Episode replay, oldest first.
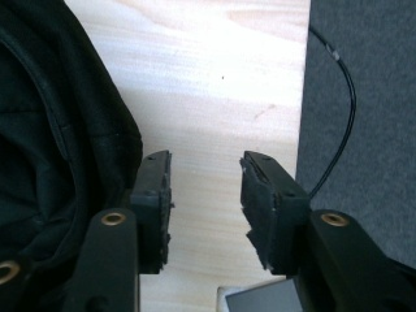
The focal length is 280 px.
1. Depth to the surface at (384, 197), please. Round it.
37 inches
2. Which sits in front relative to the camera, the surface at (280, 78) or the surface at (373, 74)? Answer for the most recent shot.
the surface at (280, 78)
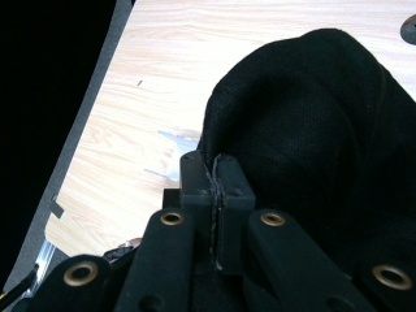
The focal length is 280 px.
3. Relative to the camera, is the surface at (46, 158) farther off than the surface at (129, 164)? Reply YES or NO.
YES
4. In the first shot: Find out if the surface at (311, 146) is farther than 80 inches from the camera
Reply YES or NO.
NO
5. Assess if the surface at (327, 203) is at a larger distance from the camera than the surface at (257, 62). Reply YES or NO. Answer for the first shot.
YES
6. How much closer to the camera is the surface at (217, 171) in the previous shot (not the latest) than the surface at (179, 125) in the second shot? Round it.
12 inches
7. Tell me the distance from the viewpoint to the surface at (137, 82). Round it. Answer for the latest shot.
23 inches
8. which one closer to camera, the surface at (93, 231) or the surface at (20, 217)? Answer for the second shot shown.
the surface at (93, 231)
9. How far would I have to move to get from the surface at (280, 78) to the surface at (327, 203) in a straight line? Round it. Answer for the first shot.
32 inches
